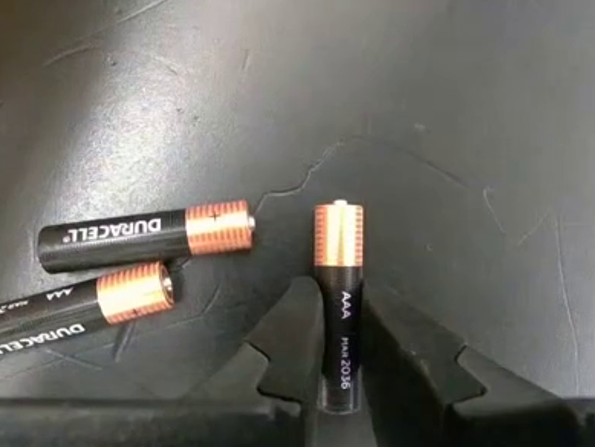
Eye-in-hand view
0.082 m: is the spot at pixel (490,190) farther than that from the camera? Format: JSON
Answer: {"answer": true}
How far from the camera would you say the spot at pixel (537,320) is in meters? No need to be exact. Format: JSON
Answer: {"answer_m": 0.12}
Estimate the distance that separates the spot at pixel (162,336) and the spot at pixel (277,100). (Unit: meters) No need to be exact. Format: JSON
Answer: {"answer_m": 0.06}
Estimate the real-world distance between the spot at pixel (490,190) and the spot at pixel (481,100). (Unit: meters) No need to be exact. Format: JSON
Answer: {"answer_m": 0.02}
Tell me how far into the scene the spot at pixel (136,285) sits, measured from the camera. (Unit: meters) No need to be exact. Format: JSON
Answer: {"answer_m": 0.10}
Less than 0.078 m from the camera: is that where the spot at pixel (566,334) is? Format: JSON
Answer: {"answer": false}
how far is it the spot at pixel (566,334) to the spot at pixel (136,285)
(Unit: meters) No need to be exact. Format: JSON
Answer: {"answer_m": 0.10}
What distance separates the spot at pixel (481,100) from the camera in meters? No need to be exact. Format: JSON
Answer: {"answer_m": 0.11}
